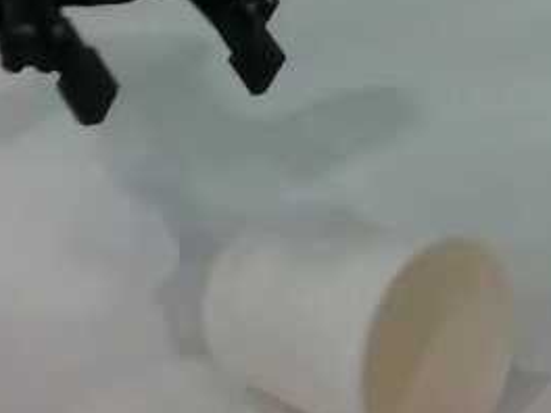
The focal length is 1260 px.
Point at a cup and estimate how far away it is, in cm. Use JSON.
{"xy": [341, 355], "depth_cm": 37.9}
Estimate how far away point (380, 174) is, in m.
0.566
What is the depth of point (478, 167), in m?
0.564
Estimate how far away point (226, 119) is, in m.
0.629
